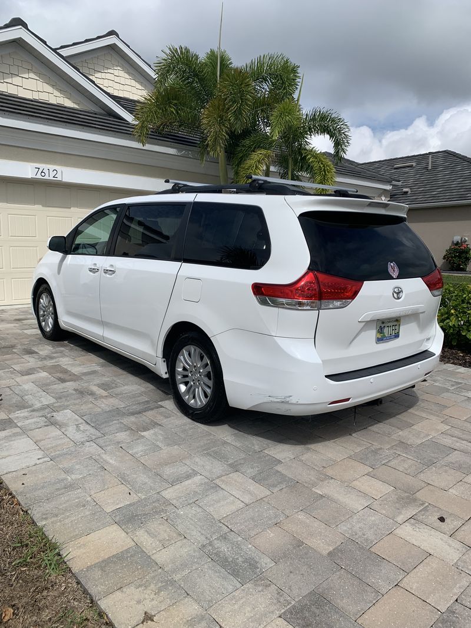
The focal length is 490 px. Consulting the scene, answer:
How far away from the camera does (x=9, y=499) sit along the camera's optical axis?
9.34 ft

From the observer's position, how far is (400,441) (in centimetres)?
377

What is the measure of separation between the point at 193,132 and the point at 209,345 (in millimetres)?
8624

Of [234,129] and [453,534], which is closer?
[453,534]

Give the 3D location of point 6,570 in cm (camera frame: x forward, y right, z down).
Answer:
(229, -108, 121)

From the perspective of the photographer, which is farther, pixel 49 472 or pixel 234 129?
pixel 234 129

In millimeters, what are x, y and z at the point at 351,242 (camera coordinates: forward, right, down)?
(3359, 805, -497)

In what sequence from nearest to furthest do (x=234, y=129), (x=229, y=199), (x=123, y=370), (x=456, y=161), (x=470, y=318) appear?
(x=229, y=199) < (x=123, y=370) < (x=470, y=318) < (x=234, y=129) < (x=456, y=161)

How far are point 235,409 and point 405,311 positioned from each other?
1601 mm

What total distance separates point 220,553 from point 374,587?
0.74m

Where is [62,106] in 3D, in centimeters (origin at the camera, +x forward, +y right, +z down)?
(1041, -371, -446)

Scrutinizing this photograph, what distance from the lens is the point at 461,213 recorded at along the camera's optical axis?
2139 cm

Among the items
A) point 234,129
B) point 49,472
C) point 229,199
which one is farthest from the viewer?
point 234,129

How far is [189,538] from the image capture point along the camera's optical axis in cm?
253

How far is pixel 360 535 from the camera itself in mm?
2607

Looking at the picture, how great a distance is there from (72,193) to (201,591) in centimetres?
886

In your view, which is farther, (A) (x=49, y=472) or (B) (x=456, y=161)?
(B) (x=456, y=161)

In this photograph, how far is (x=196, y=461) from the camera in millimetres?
3344

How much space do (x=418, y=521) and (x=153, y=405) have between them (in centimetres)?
242

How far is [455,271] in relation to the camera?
21.4 meters

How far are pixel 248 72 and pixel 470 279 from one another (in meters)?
11.1

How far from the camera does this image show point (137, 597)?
2.12 meters

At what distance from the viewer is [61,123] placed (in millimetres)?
9008
